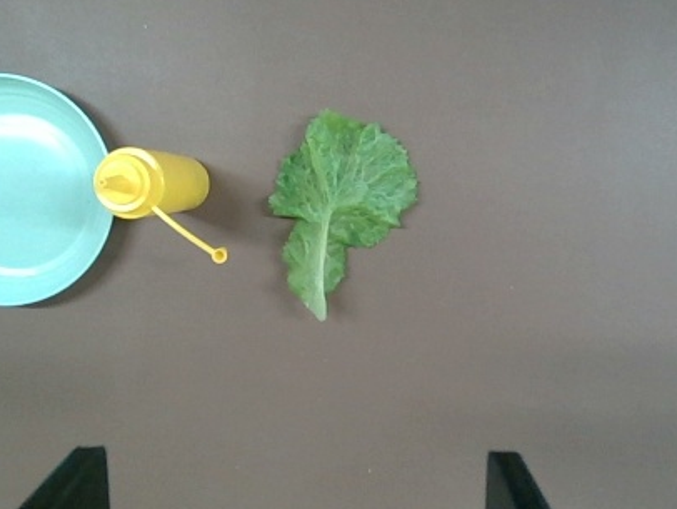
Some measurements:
### What's the z-distance of the point at (362, 468) from the camera, in inches?
23.5

### Where along the depth axis is the point at (349, 117), counting from the camera, in inches?
22.1

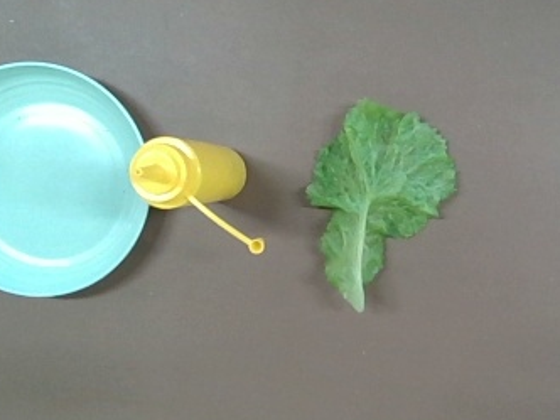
### What's the z-distance of the point at (230, 83) from the camera, in inches?
22.9

### Where along the depth axis is the point at (208, 393), counting from the camera, in inches?
23.7

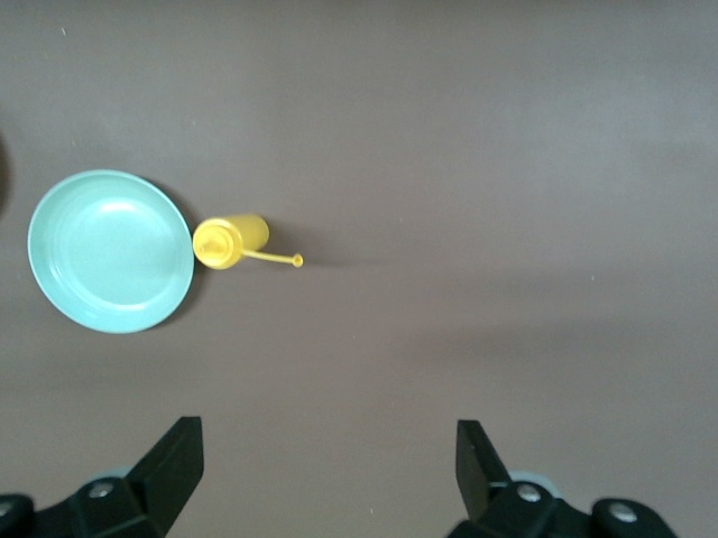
### What's the z-distance of the point at (608, 90) from the camera, in inches?
21.0

### Where along the depth axis is the point at (673, 174), counting from the camera, in inches?
21.8

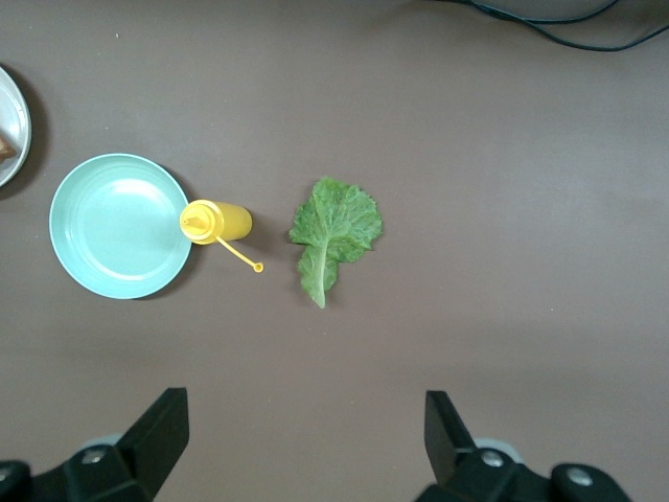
### What's the z-distance of the point at (281, 223) from the camera, in inches?
22.5

### Where along the depth axis is the point at (590, 18), counting from the camera, in inches?
21.4

